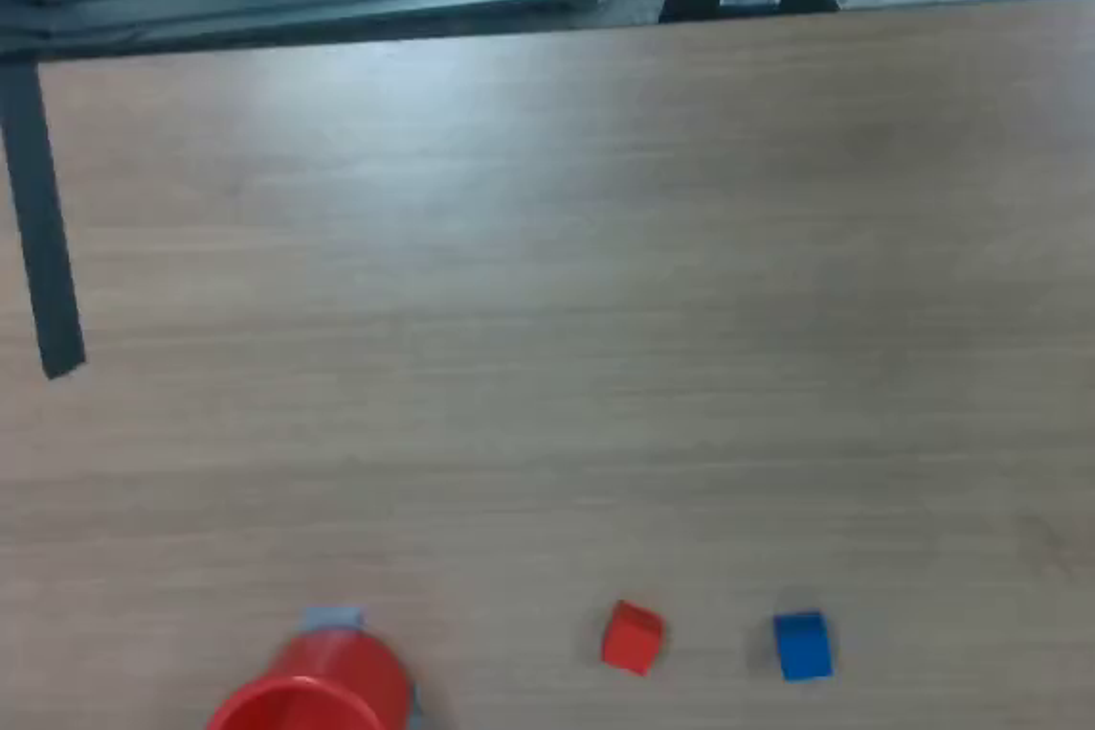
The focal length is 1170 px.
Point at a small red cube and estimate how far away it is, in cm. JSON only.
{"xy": [636, 629], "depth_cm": 60.1}
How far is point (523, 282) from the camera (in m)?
0.590
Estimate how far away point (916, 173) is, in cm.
57.2
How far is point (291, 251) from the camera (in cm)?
59.1
